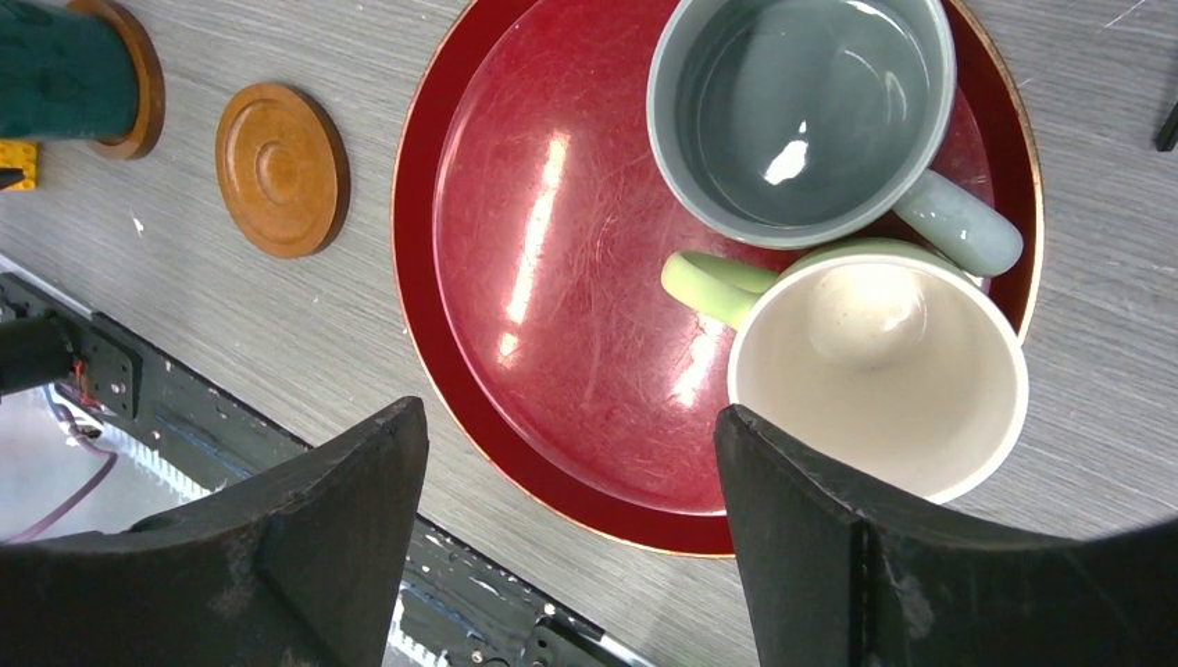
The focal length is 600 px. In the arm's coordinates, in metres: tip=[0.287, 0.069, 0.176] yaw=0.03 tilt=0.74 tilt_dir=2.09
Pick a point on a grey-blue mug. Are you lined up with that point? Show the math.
Grey-blue mug: pixel (800, 118)
Going straight down, the gripper lands at: (708, 305)
Gap right in the picture ~ 0.039 m
Gap up in the picture ~ 0.085 m
Picture right, in the arm's axes = (cos(yaw), sin(yaw)) = (cos(0.03), sin(0.03)) = (1.000, 0.030)
Picture up, in the arm's axes = (-sin(yaw), cos(yaw)) = (-0.030, 1.000)
Move = gap right * picture right + gap up * picture up = 0.039 * (1.000, 0.030) + 0.085 * (-0.030, 1.000) = (0.036, 0.086) m
Target = tip + move = (0.287, 0.069) + (0.036, 0.086) = (0.323, 0.155) m
Length of the move = sqrt(0.036**2 + 0.086**2) = 0.093 m
Lined up (within 0.02 m)? 0.093 >= 0.02, so no
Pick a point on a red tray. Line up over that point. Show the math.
Red tray: pixel (554, 346)
Going straight down, the gripper lands at: (708, 305)
Gap right in the picture ~ -0.085 m
Gap up in the picture ~ -0.029 m
Picture right, in the arm's axes = (cos(yaw), sin(yaw)) = (cos(0.03), sin(0.03)) = (1.000, 0.030)
Picture up, in the arm's axes = (-sin(yaw), cos(yaw)) = (-0.030, 1.000)
Move = gap right * picture right + gap up * picture up = -0.085 * (1.000, 0.030) + (-0.029) * (-0.030, 1.000) = (-0.084, -0.032) m
Target = tip + move = (0.287, 0.069) + (-0.084, -0.032) = (0.203, 0.037) m
Length of the move = sqrt((-0.084)**2 + (-0.032)**2) = 0.090 m
Lined up before moving (within 0.02 m)? 0.090 >= 0.02, so no
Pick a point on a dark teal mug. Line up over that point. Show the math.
Dark teal mug: pixel (56, 68)
Going straight down, the gripper lands at: (708, 305)
Gap right in the picture ~ -0.410 m
Gap up in the picture ~ 0.133 m
Picture right, in the arm's axes = (cos(yaw), sin(yaw)) = (cos(0.03), sin(0.03)) = (1.000, 0.030)
Picture up, in the arm's axes = (-sin(yaw), cos(yaw)) = (-0.030, 1.000)
Move = gap right * picture right + gap up * picture up = -0.410 * (1.000, 0.030) + 0.133 * (-0.030, 1.000) = (-0.414, 0.121) m
Target = tip + move = (0.287, 0.069) + (-0.414, 0.121) = (-0.127, 0.190) m
Length of the move = sqrt((-0.414)**2 + 0.121**2) = 0.431 m
Lined up before moving (within 0.02 m)? 0.431 >= 0.02, so no
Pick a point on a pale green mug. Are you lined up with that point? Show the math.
Pale green mug: pixel (875, 370)
Going straight down, the gripper lands at: (708, 305)
Gap right in the picture ~ 0.077 m
Gap up in the picture ~ -0.021 m
Picture right, in the arm's axes = (cos(yaw), sin(yaw)) = (cos(0.03), sin(0.03)) = (1.000, 0.030)
Picture up, in the arm's axes = (-sin(yaw), cos(yaw)) = (-0.030, 1.000)
Move = gap right * picture right + gap up * picture up = 0.077 * (1.000, 0.030) + (-0.021) * (-0.030, 1.000) = (0.078, -0.019) m
Target = tip + move = (0.287, 0.069) + (0.078, -0.019) = (0.365, 0.050) m
Length of the move = sqrt(0.078**2 + (-0.019)**2) = 0.080 m
Lined up (within 0.02 m)? 0.080 >= 0.02, so no
